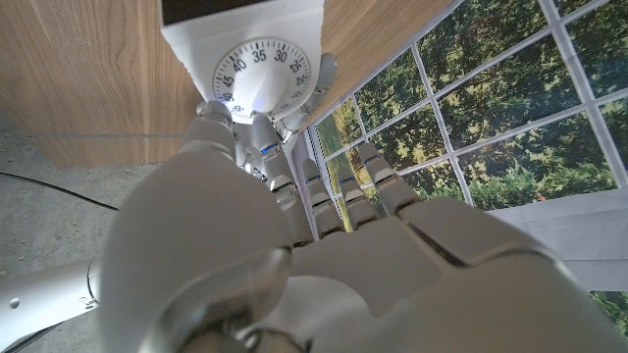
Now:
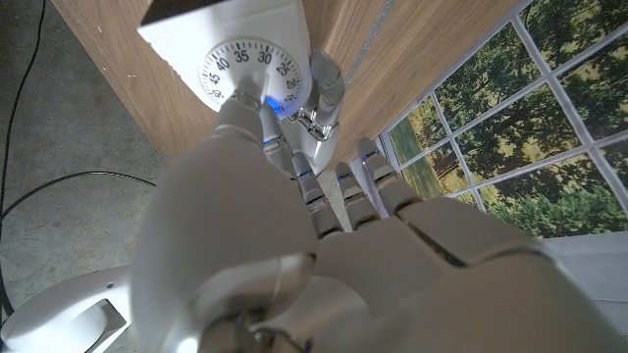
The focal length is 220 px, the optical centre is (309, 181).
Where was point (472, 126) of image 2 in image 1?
[381, 130]
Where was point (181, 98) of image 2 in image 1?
[60, 62]
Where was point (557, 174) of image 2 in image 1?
[432, 173]
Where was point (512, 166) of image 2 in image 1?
[406, 165]
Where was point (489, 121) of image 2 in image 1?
[392, 127]
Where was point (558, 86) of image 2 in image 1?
[437, 107]
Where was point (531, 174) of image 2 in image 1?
[417, 172]
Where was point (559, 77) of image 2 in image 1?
[437, 100]
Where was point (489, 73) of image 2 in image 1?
[394, 86]
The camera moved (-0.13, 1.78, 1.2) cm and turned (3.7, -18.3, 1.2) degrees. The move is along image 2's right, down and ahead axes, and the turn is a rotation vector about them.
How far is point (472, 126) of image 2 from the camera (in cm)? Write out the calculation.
In image 1: (381, 130)
Lens distortion: small
With the camera's turn undone = (381, 130) rotated by (-3.7, 18.3, -1.2) degrees = (468, 135)
Shift in y = 135 - 126 = 9 px, too small to triangulate
Estimated depth ≈ 53.0 cm
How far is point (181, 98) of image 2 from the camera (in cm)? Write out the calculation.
In image 1: (60, 62)
Lens distortion: small, but non-square pixels can throw off triangulation
Estimated depth ≈ 47.2 cm
